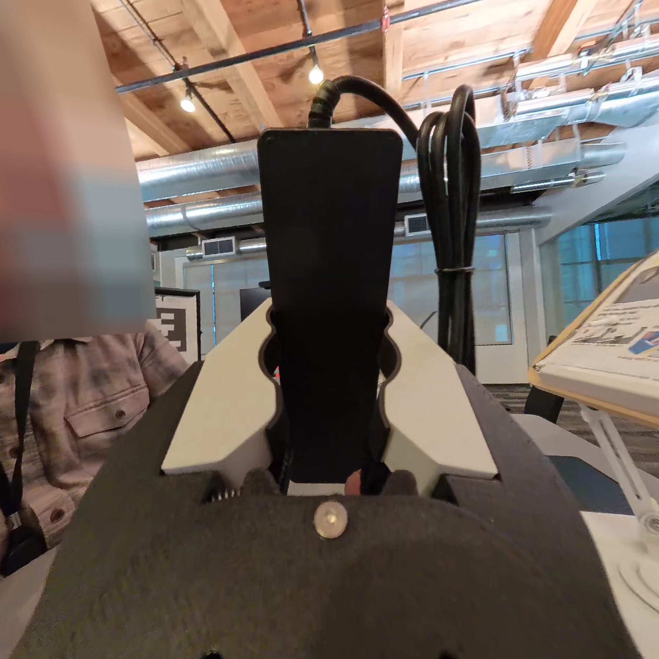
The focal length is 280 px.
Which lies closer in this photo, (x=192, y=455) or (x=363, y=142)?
(x=192, y=455)

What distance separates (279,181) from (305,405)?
90 mm

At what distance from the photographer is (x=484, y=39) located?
7.607 ft

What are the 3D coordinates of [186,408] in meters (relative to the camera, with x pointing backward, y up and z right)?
(-0.075, -0.021, -0.039)

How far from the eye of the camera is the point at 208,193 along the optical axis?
13.442 feet

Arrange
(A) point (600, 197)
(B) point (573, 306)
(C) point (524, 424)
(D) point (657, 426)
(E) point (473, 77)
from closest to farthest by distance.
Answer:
(D) point (657, 426)
(C) point (524, 424)
(E) point (473, 77)
(A) point (600, 197)
(B) point (573, 306)

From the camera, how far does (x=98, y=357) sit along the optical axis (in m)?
0.424

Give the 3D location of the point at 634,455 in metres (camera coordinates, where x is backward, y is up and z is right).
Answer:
(-2.152, -0.982, 2.371)

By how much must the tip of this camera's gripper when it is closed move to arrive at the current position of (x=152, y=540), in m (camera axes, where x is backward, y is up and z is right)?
(0.106, -0.051, -0.031)

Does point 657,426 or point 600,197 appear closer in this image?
point 657,426

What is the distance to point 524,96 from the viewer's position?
2.345 meters

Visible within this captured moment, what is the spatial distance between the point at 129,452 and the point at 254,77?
10.927 ft

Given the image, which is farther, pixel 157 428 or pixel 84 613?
pixel 157 428

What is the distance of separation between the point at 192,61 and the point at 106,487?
3.539 meters

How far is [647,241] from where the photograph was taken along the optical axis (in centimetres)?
434.1

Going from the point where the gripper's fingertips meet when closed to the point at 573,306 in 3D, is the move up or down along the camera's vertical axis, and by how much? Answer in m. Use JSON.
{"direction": "up", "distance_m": 0.373}

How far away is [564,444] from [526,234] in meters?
5.404

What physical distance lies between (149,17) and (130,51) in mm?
382

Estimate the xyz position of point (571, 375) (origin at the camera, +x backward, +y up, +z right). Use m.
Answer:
(-0.268, -0.045, 0.235)

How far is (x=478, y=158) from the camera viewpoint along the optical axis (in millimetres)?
102

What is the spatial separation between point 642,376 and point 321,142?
0.302 metres

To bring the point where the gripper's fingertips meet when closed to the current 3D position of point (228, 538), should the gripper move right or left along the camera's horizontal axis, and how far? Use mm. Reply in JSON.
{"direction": "left", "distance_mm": 18}

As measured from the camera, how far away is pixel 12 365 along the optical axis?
0.336 meters

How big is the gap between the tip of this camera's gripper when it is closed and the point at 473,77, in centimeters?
374.6

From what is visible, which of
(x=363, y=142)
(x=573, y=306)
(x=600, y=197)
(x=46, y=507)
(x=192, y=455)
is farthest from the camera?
(x=573, y=306)

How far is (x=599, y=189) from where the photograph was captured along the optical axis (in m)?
3.282

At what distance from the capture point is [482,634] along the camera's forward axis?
0.038m
